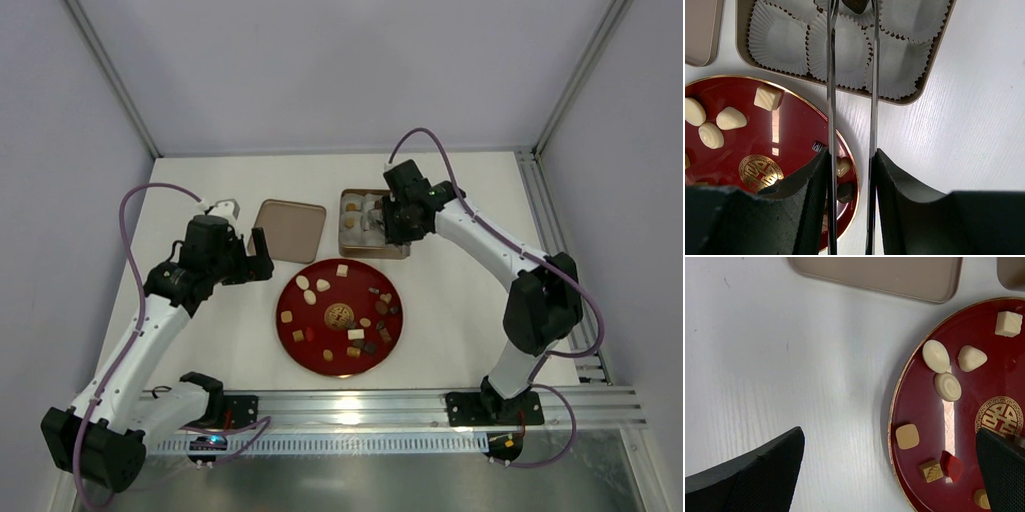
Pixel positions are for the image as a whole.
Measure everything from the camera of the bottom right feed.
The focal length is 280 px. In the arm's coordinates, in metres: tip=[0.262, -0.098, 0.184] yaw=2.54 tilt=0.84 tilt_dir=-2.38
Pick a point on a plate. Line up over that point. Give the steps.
Plate: at (1003, 363)
Going straight down, the gripper lands at: (855, 407)
Gap right in the picture ≈ 0.183 m
Gap up in the picture ≈ 0.052 m
Picture right, in the arm's axes = (cos(yaw), sin(yaw)) = (cos(2.54), sin(2.54)) = (-0.824, 0.566)
Picture up, in the arm's axes = (-sin(yaw), cos(yaw)) = (-0.566, -0.824)
Move = gap right · picture right + gap up · picture up = 0.183 · (-0.824, 0.566) + 0.052 · (-0.566, -0.824) = (-0.180, 0.061) m
Target = tip + move = (0.262, -0.098) + (-0.180, 0.061) = (0.082, -0.037) m
Length of the move = √((-0.180)² + 0.061²) = 0.190 m
Lined up before the move (within 0.02 m)? 0.190 ≥ 0.02, so no
